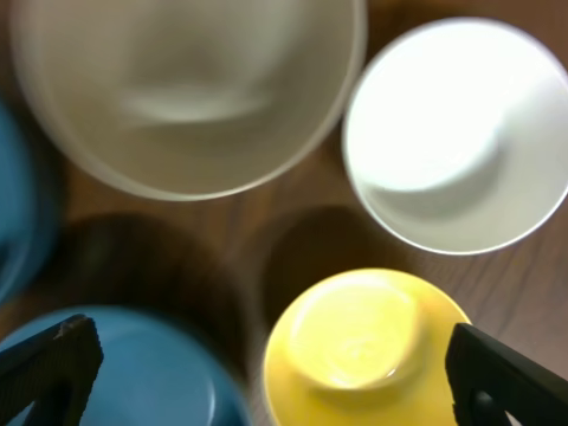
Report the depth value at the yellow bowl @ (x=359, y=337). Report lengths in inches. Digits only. 10.0
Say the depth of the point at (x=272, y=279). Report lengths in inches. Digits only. 10.1
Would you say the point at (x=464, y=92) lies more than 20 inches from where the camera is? no
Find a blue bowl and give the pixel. (x=140, y=367)
